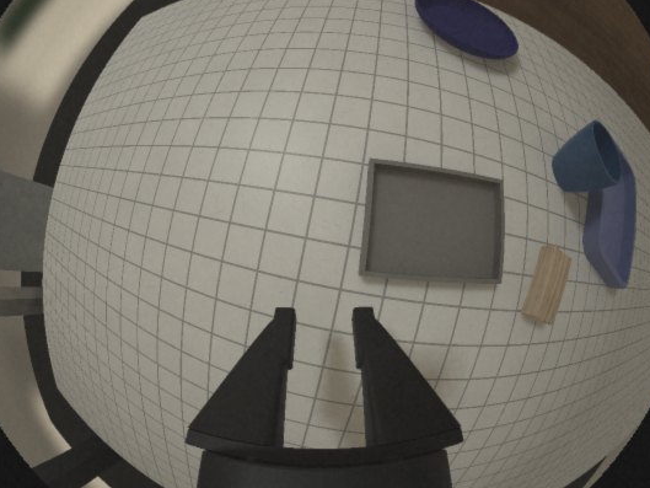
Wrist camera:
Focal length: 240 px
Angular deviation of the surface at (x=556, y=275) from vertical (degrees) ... 90
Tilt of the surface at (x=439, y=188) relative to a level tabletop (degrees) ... 0
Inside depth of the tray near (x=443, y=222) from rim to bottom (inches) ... 0.4
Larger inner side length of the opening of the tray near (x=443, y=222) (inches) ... 4.0
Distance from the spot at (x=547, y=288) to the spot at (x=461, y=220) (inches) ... 3.9
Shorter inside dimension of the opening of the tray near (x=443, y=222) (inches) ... 2.8
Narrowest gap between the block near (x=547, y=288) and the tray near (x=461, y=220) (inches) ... 1.7
